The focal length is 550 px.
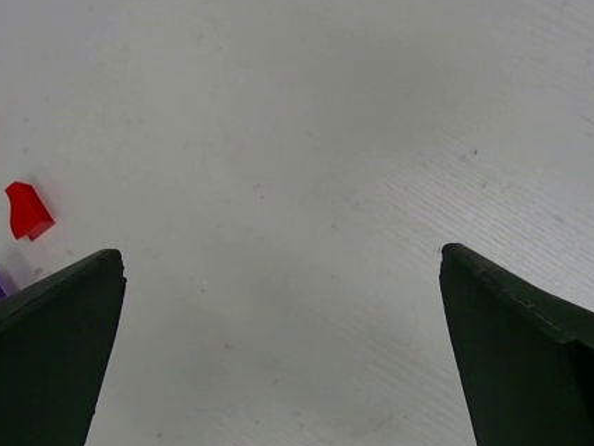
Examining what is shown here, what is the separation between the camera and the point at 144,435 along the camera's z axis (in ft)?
1.055

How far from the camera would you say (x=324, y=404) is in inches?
12.10

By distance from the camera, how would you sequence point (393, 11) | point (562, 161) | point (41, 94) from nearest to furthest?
point (562, 161) < point (393, 11) < point (41, 94)

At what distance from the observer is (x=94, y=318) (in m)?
0.129

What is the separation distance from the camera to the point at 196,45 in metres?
0.343

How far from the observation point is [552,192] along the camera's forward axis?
11.78 inches

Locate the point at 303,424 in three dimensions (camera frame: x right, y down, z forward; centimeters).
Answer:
(0.4, 10.9, 30.8)

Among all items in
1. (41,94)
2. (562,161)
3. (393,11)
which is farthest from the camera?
(41,94)

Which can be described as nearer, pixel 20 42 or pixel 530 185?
pixel 530 185

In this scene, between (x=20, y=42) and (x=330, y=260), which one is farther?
(x=20, y=42)

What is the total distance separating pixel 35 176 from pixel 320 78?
0.628ft

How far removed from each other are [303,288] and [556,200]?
0.483 ft

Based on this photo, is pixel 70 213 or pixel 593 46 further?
pixel 70 213

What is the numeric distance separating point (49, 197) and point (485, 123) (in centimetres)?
26.9

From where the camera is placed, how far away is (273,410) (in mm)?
311

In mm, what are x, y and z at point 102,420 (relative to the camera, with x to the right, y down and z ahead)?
(-112, 114, 327)

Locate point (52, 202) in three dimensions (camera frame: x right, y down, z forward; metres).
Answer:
(-0.154, -0.013, 0.347)

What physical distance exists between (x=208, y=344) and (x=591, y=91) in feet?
0.849

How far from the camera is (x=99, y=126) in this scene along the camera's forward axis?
34.7 centimetres

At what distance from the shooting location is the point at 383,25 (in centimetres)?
32.5

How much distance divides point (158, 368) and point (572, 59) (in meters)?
0.295

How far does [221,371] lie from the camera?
0.318 m

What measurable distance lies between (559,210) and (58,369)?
269 mm
